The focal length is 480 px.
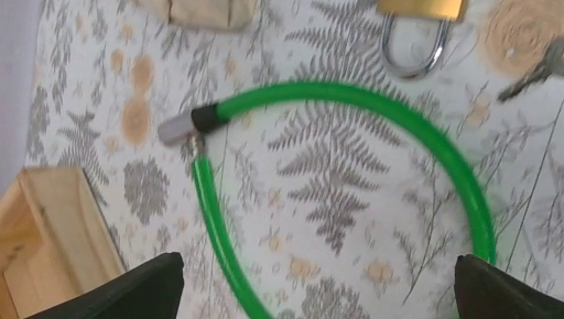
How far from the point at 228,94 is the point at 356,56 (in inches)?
4.21

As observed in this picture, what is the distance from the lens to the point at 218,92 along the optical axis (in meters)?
0.360

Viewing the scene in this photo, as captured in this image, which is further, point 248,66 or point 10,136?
point 10,136

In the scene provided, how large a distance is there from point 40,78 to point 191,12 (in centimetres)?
27.8

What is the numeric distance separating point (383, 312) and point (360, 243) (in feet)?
0.146

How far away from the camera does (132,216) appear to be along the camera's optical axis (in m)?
0.431

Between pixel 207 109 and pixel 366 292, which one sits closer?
pixel 366 292

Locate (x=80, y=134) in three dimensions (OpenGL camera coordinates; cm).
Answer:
(-19.2, 2.3, -47.8)

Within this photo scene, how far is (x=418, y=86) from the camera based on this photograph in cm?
26.3

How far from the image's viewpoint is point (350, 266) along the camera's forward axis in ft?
0.955

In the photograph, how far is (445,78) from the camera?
9.96 inches

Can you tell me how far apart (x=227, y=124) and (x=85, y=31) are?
7.97 inches

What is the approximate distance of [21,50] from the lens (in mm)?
538

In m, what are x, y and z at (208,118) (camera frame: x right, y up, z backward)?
(-0.050, 0.028, -0.343)

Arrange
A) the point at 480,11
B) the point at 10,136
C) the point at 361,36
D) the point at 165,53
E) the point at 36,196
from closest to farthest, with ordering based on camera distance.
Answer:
the point at 480,11, the point at 361,36, the point at 165,53, the point at 36,196, the point at 10,136

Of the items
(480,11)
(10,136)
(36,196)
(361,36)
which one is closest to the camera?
(480,11)

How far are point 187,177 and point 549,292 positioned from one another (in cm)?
26.9

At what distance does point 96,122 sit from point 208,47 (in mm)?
160

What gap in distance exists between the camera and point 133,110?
1.396 feet

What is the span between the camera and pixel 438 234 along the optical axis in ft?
0.837

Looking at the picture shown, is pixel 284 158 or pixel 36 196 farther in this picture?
pixel 36 196

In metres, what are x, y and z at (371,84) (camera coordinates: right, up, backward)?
(0.053, 0.044, -0.281)

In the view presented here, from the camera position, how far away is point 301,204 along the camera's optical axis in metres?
0.314
